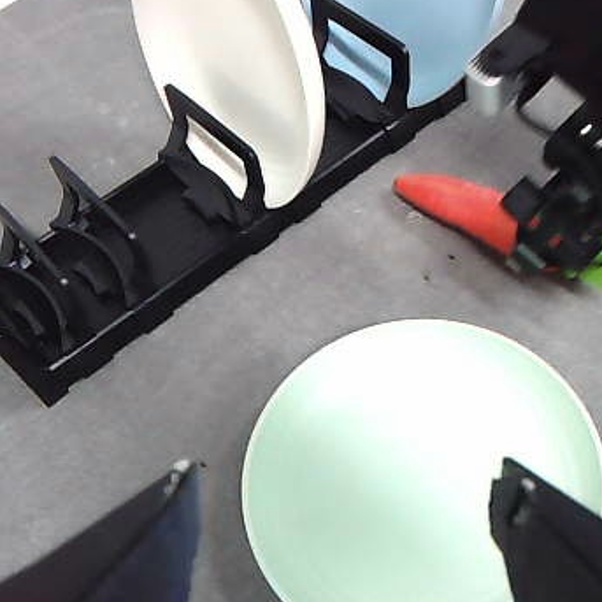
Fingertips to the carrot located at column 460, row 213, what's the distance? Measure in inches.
17.2 in
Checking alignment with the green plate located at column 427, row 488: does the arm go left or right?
Right
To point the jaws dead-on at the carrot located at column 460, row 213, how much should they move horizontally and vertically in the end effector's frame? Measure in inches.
Right 3.1 in / down 1.9 in
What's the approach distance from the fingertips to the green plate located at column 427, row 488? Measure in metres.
0.282 m
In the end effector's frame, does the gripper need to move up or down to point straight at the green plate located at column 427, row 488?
Down
